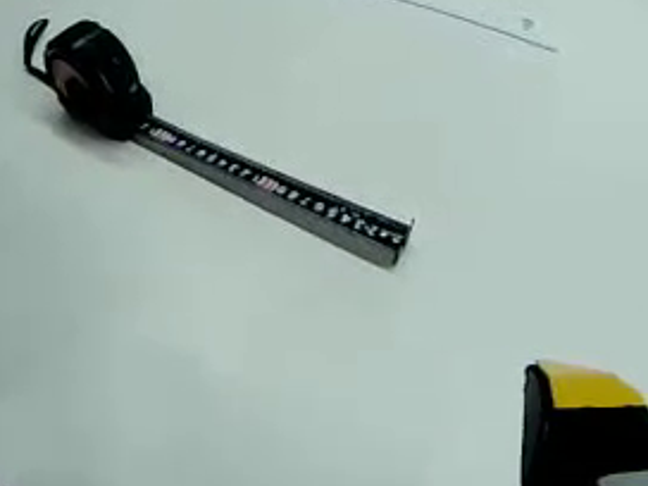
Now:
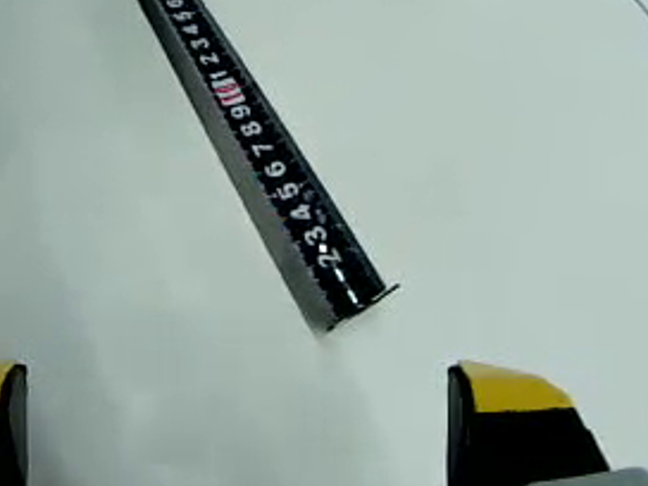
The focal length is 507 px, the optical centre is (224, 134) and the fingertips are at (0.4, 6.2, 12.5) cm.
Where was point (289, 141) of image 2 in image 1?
[318, 191]
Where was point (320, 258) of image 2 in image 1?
[368, 232]
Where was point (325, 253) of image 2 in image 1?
[369, 229]
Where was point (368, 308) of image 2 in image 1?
[406, 241]
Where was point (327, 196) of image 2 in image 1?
[354, 204]
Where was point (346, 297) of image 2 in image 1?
[392, 241]
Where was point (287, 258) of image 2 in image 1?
[349, 245]
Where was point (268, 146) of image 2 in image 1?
[308, 198]
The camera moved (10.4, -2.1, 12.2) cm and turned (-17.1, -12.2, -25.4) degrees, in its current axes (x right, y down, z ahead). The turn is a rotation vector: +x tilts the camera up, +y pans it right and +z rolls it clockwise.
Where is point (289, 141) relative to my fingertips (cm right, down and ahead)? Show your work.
Same point in image 1: (318, 191)
Lens distortion: small
With the camera's turn undone = (318, 191) rotated by (17.1, 12.2, 25.4) degrees = (431, 104)
Parallax in x = 431 − 289 = 142 px
Pixels from centre = 431 − 224 = 207 px
Depth = (focal length × move right − pixels from centre × move ahead) / parallax = (507 × 10.4 − 207 × 12.2) / 142 = (5272.8 − 2525.4) / 142 = 2747.4 / 142 = 19.3 cm
Right of the camera = (x − centre x) × depth / focal length = (289 − 224) × 19.3 / 507 = 2.5 cm
Down from the camera = (y − centre y) × depth / focal length = (141 − 134) × 19.3 / 507 = 0.3 cm
From the fingertips = (right, down, depth) − fingertips = (2.5, 0.3, 19.3) − (0.4, 6.2, 12.5) = (2.1, -5.9, 6.8) cm
Would closing now pinch that exact spot? no
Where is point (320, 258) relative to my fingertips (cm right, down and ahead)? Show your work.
Same point in image 1: (368, 232)
Lens distortion: small
With the camera's turn undone = (368, 232) rotated by (17.1, 12.2, 25.4) degrees = (457, 165)
Parallax in x = 457 − 320 = 137 px
Pixels from centre = 457 − 224 = 233 px
Depth = (focal length × move right − pixels from centre × move ahead) / parallax = (507 × 10.4 − 233 × 12.2) / 137 = (5272.8 − 2842.6) / 137 = 2430.2 / 137 = 17.7 cm
Right of the camera ≈ 3.5 cm
Down from the camera ≈ 4.5 cm
From the fingertips = (right, down, depth) − fingertips = (3.5, 4.5, 17.7) − (0.4, 6.2, 12.5) = (3.1, -1.7, 5.2) cm
Would closing now pinch that exact spot? no
